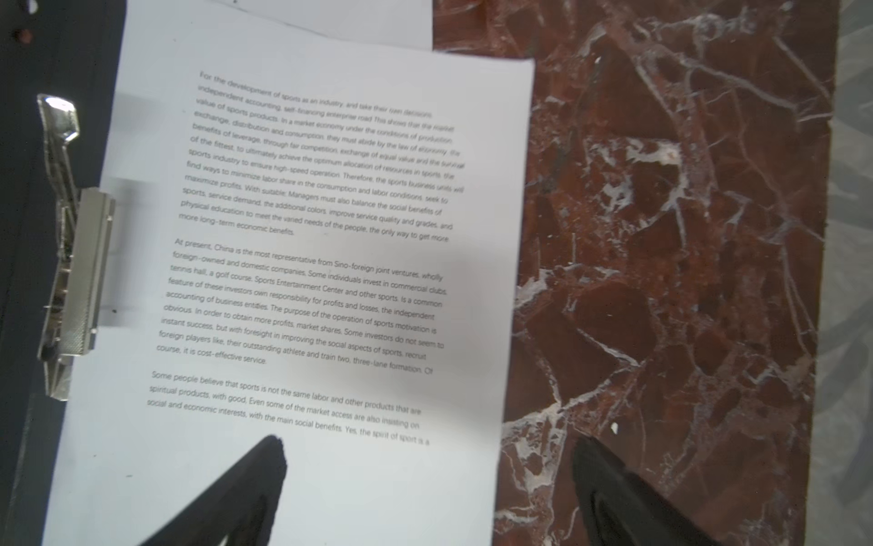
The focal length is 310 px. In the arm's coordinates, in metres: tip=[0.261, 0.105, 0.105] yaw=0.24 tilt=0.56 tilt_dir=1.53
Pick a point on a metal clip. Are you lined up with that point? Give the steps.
Metal clip: pixel (85, 270)
Going straight down, the gripper lands at: (394, 376)
Error right in the image ≈ -0.139 m
Error up in the image ≈ 0.056 m
Image right, in the arm's axes = (cos(yaw), sin(yaw)) = (cos(0.24), sin(0.24)) = (0.971, 0.238)
Image up, in the arm's axes = (-sin(yaw), cos(yaw)) = (-0.238, 0.971)
Move = error right × image right + error up × image up = -0.139 × (0.971, 0.238) + 0.056 × (-0.238, 0.971) = (-0.148, 0.021) m
New position = tip + move = (0.261, 0.105) + (-0.148, 0.021) = (0.113, 0.126) m
Length of the move = √((-0.148)² + 0.021²) = 0.149 m
Lined up (within 0.02 m)? 0.149 ≥ 0.02, so no
